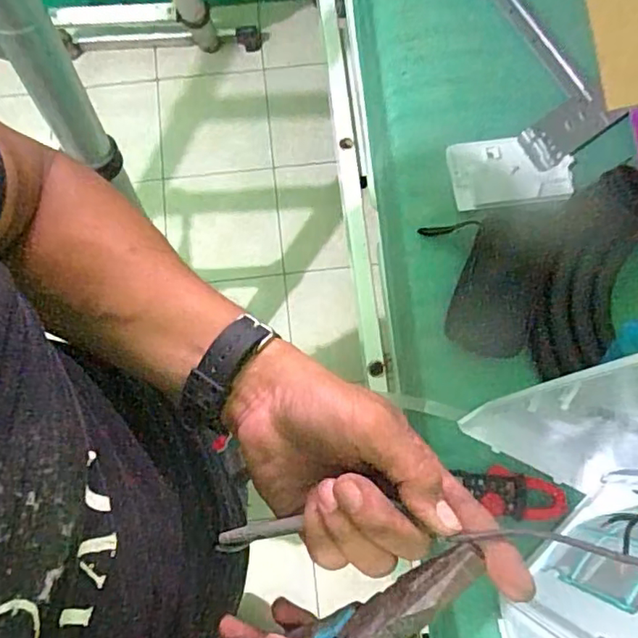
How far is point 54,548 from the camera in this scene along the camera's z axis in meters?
0.23

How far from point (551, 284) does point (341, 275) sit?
72.8cm

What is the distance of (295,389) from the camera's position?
0.30 metres

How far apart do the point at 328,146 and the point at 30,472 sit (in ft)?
4.48

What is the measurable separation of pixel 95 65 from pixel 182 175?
42.5cm

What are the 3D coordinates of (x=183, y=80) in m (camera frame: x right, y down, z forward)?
(-0.378, -0.663, 1.594)

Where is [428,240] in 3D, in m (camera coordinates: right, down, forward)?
(0.151, -0.109, 0.793)

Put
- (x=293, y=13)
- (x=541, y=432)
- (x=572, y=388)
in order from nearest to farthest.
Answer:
1. (x=572, y=388)
2. (x=541, y=432)
3. (x=293, y=13)

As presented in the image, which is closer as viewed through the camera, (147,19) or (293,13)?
(147,19)

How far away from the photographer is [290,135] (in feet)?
4.94

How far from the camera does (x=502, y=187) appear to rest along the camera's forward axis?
793 millimetres

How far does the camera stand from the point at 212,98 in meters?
1.58

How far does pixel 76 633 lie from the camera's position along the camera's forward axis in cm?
27.3

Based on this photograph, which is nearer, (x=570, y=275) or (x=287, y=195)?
(x=570, y=275)

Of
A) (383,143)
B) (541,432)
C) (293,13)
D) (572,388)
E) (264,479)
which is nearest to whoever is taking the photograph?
(264,479)

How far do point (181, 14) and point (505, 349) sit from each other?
3.737 ft

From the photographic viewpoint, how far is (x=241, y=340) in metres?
0.33

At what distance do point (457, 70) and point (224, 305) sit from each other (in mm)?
618

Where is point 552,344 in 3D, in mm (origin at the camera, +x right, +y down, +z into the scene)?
(305, 33, 749)

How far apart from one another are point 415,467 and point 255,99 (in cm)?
146.2

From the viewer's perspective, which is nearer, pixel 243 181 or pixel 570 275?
pixel 570 275

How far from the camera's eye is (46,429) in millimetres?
229

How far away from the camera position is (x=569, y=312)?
753 mm
